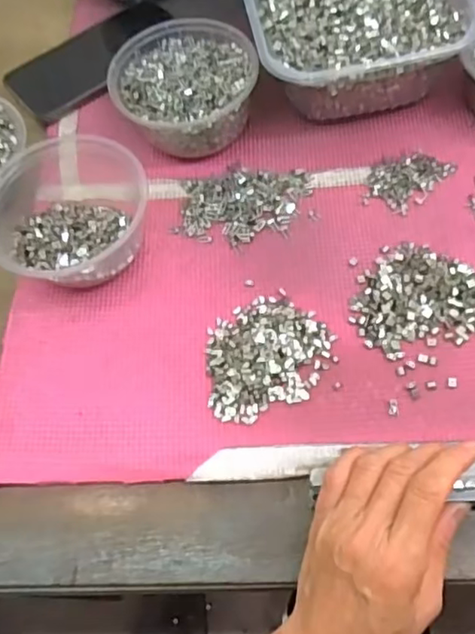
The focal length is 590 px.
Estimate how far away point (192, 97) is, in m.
0.457
